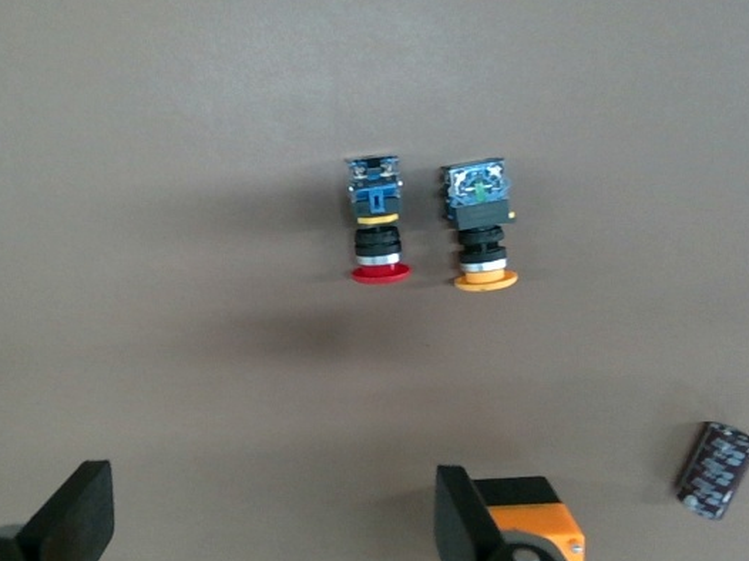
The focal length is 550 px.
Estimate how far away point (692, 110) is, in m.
0.34
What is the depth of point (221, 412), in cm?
40.4
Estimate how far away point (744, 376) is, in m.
0.38
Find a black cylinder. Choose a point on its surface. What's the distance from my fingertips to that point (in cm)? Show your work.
Where the fingertips would meet: pixel (279, 479), depth ≈ 16.4 cm
Black cylinder: pixel (718, 470), depth ≈ 37.8 cm
Ahead = object depth − fingertip depth = 37.8 − 16.4 = 21.4 cm
Right of the fingertips ≈ 29.0 cm
Down from the fingertips ≈ 7.3 cm
Straight-line distance = √(ahead² + right² + down²) = √(21.4² + 29.0² + 7.3²) = 36.8 cm
